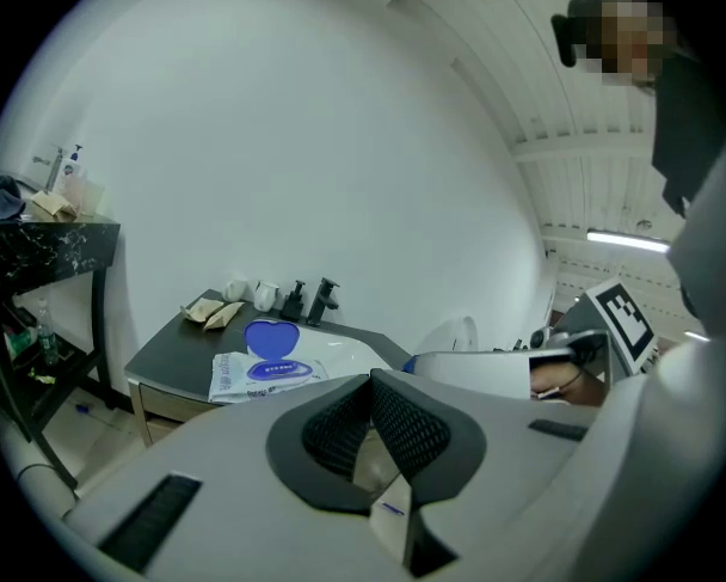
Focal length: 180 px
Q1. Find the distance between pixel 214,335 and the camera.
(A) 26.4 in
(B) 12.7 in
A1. B

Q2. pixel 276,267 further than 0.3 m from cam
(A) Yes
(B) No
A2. A

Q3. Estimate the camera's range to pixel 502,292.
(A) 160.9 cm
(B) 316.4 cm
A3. A

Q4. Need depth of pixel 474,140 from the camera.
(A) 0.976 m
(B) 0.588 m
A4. A

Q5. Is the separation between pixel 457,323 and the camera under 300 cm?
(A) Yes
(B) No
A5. A

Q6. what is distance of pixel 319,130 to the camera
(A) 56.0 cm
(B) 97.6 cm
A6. A

